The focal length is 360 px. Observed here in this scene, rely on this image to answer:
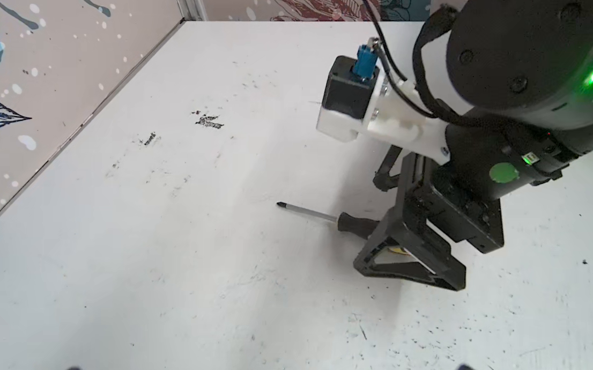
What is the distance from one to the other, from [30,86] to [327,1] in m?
0.55

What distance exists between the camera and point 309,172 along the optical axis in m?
0.44

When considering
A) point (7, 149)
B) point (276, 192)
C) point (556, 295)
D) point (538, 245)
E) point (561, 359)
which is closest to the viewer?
point (561, 359)

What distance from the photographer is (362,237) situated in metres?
0.36

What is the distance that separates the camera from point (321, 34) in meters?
0.64

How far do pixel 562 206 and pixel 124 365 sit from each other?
431 millimetres

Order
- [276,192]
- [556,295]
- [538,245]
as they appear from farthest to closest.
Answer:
[276,192] → [538,245] → [556,295]

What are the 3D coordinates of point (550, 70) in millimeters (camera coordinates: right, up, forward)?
(96, 41, 146)

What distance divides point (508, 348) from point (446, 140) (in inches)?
6.45

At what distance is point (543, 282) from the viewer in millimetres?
324

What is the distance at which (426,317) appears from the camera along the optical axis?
0.32 m

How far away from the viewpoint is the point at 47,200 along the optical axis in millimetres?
472

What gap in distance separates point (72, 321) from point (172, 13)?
0.65 m

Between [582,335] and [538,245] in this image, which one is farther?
[538,245]

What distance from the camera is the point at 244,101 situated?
0.55 meters

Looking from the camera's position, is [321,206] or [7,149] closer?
[321,206]

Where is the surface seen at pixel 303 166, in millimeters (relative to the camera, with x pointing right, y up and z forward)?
(7, 22, 445)

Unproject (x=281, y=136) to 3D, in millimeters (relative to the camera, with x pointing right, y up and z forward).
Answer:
(-23, 62, 487)

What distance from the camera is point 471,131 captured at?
241 mm

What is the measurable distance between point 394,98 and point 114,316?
12.77 inches

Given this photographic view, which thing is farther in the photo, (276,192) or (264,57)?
(264,57)

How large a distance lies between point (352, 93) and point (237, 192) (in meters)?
0.23

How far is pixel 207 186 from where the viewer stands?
447 millimetres
